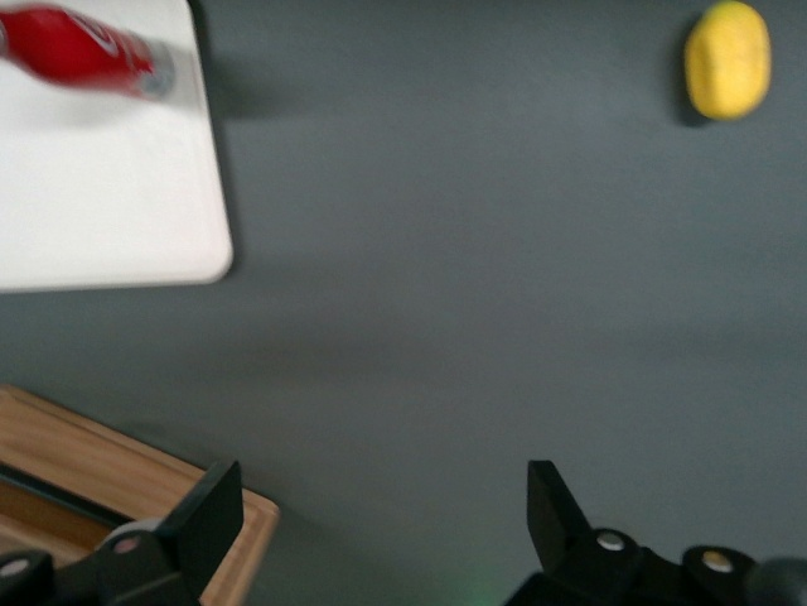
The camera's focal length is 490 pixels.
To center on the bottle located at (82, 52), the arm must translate left.
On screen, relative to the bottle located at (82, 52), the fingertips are lower.
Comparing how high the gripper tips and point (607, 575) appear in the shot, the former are higher.
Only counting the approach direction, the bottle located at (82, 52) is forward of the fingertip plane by 18.7 cm.
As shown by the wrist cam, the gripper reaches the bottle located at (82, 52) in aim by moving up.
